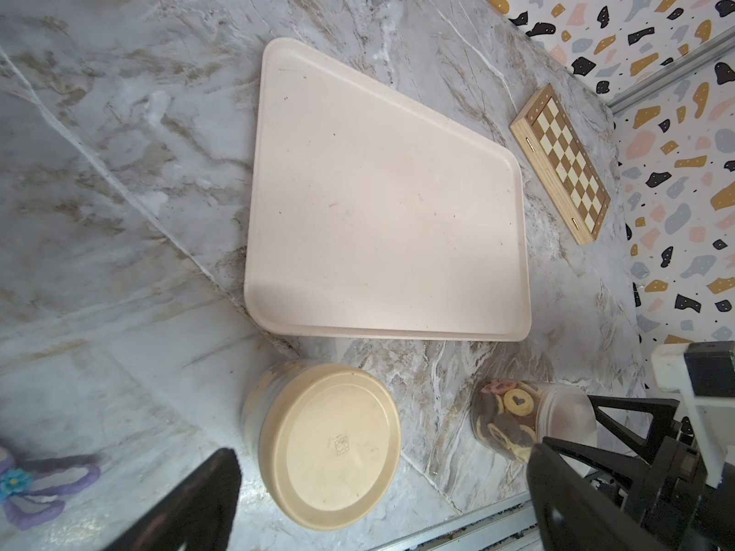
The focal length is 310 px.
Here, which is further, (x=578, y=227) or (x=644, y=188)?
(x=644, y=188)

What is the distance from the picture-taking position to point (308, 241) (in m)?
0.292

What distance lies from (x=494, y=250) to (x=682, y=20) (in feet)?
1.965

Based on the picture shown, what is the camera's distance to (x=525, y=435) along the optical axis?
0.294 m

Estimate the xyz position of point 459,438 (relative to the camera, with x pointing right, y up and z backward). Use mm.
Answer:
(107, -178, -348)

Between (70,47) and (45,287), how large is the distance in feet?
0.522

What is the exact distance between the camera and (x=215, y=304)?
9.88 inches

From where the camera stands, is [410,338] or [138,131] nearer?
[138,131]

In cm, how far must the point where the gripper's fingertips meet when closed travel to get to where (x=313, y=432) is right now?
8.0

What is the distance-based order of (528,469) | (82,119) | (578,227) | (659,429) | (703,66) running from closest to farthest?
(528,469)
(82,119)
(659,429)
(578,227)
(703,66)

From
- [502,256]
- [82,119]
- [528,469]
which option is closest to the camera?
[528,469]

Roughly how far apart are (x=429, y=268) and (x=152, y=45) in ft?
1.009

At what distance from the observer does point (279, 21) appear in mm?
316

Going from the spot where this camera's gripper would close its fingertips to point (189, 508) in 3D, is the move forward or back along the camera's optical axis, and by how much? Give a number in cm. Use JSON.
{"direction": "back", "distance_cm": 2.2}

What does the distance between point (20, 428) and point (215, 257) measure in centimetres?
14.5

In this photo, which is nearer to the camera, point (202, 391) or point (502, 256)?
point (202, 391)

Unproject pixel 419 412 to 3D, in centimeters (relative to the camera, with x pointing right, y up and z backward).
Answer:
(5.7, -14.0, -32.8)

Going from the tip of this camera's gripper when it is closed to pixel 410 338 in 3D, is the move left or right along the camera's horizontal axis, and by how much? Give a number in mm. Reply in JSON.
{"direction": "right", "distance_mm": 41}

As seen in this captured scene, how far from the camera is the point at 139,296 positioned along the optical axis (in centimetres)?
22.9

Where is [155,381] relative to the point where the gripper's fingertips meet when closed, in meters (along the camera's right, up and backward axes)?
(-0.155, -0.017, -0.133)

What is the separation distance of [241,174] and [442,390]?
0.958ft

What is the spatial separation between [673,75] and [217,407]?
39.80 inches

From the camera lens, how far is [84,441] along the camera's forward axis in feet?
0.668

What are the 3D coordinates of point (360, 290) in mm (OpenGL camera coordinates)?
(-7, -15, -311)

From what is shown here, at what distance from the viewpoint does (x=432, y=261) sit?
0.361m

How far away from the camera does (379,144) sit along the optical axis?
35.0 centimetres

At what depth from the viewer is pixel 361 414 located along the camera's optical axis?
0.578 feet
